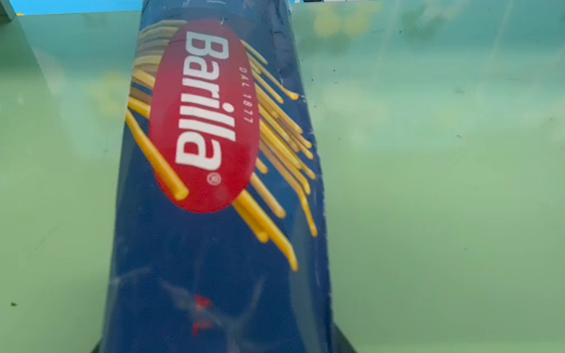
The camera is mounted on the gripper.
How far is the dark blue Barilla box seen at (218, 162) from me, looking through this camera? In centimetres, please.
It's 9.6 cm away.
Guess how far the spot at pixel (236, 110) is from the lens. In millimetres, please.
The camera is 110 mm from the spot at pixel (236, 110).
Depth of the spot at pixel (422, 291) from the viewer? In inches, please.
Depth: 5.4 in.
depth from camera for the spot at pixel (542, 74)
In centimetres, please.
Approximately 20.1 cm.
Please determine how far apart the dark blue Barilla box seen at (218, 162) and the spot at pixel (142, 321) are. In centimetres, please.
approx 3.9 cm
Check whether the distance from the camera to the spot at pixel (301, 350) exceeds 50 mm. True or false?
True
